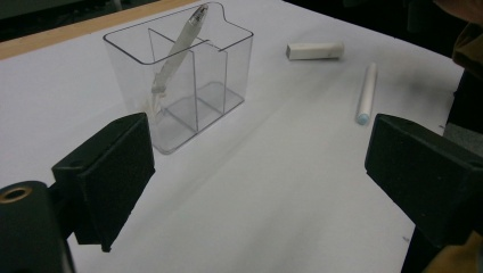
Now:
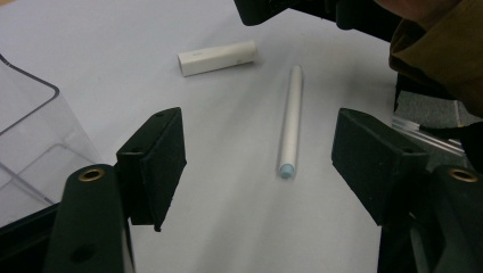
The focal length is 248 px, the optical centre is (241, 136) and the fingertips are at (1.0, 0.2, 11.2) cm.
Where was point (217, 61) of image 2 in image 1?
[314, 52]
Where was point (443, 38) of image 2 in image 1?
out of view
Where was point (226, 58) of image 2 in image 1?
[321, 51]
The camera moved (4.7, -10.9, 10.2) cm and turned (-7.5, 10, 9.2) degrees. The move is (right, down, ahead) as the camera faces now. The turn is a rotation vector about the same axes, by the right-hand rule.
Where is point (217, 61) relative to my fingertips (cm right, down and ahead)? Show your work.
Same point in image 1: (314, 52)
Lens distortion: small
Without the rotation = (314, 52) rotated by (7.5, -10, -9.2) degrees = (255, 10)
Parallax in y = 10 - 61 = -51 px
Pixels from centre = 10 - 136 = -126 px
Depth = (focal length · move down - pixels from centre · move ahead) / parallax = (248 · (-10.9) - (-126) · 10.2) / (-51) = (-2703.2 - (-1285.2)) / (-51) = -1418 / (-51) = 27.8 cm
Right of the camera = (x - centre x) · depth / focal length = (217 - 241) · 27.8 / 248 = -2.7 cm
Down from the camera = (y - centre y) · depth / focal length = (61 - 136) · 27.8 / 248 = -8.4 cm
Offset = (right, down, depth) - fingertips = (-2.7, -8.4, 27.8) - (1.0, 0.2, 11.2) = (-3.7, -8.6, 16.6) cm
Between the fingers? no
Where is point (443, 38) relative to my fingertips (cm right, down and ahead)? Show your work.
Same point in image 1: out of view, so can't triangulate
Estimated depth ≈ 20.2 cm
Right of the camera ≈ 16.6 cm
Down from the camera ≈ -8.1 cm
Offset = (right, down, depth) - fingertips = (16.6, -8.1, 20.2) - (1.0, 0.2, 11.2) = (15.6, -8.3, 9.0) cm
Between the fingers? no
